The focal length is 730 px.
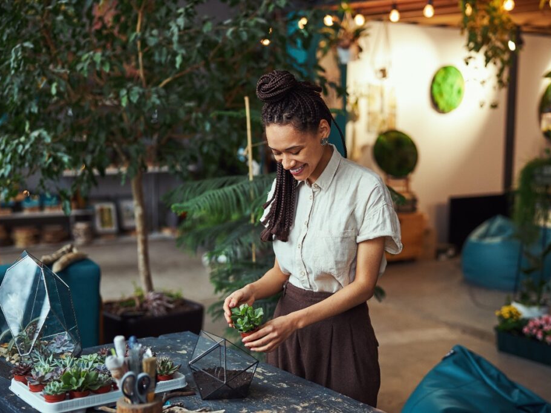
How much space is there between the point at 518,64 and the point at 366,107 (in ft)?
9.28

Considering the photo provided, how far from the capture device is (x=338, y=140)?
263cm

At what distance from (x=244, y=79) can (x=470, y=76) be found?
211 inches

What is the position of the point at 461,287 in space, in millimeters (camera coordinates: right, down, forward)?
(1747, 763, 6816)

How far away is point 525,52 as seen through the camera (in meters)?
9.32

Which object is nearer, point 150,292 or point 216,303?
point 216,303

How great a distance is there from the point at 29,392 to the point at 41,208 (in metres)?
7.32

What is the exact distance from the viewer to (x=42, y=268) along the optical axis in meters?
2.09

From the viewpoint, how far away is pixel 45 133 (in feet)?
11.1

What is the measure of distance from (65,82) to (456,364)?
2.36 meters

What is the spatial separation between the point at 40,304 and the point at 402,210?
604 cm

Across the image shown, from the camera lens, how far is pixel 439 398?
3.11 metres

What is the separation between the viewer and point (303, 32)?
3871mm

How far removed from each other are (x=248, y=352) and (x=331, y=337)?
126 cm

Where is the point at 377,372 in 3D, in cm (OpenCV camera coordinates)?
(32, 52, 228)

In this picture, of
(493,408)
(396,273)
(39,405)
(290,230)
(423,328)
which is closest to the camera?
(39,405)

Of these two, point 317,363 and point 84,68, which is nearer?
point 317,363

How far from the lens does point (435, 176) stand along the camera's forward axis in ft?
28.1

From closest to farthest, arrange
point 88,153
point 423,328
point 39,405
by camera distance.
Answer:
point 39,405 → point 88,153 → point 423,328

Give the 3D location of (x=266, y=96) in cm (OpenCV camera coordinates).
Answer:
(-3, -31, 203)

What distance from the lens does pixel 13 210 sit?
29.0 ft

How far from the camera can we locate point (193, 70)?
3956 mm

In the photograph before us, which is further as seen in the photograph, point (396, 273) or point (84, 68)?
point (396, 273)
